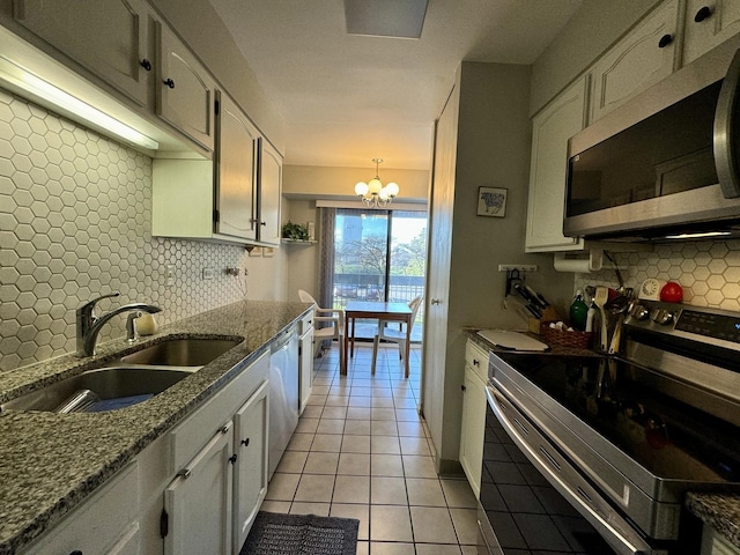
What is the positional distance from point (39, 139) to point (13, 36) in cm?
51

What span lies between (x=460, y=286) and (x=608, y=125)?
1.05 meters

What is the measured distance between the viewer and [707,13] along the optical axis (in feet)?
3.13

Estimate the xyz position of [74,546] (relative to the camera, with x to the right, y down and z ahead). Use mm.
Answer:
(-494, 449, 578)

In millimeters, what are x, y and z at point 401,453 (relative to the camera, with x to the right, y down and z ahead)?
(214, 1185, 2322)

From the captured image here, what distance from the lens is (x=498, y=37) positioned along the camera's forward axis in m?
1.80

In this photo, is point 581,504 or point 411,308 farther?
point 411,308

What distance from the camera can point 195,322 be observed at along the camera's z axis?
200 centimetres

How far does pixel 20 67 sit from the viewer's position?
34.3 inches

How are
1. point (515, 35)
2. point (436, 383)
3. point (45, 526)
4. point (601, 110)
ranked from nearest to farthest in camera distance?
point (45, 526) < point (601, 110) < point (515, 35) < point (436, 383)

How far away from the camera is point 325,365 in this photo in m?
4.29

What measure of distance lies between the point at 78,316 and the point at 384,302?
393 cm

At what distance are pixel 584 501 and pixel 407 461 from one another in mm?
1549

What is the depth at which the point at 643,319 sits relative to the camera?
4.64ft

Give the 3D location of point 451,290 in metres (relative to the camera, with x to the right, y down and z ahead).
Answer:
(0.48, 0.08, 2.05)

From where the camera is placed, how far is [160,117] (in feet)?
4.01

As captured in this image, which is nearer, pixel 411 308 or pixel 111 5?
pixel 111 5

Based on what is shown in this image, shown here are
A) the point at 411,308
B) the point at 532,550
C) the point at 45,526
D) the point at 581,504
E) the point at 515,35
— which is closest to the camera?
the point at 45,526

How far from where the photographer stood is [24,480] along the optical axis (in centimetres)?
58

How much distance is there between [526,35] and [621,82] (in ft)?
2.29

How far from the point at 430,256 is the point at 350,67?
1.45 m

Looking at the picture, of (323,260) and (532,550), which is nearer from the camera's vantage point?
(532,550)

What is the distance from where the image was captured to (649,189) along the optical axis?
1.06 metres
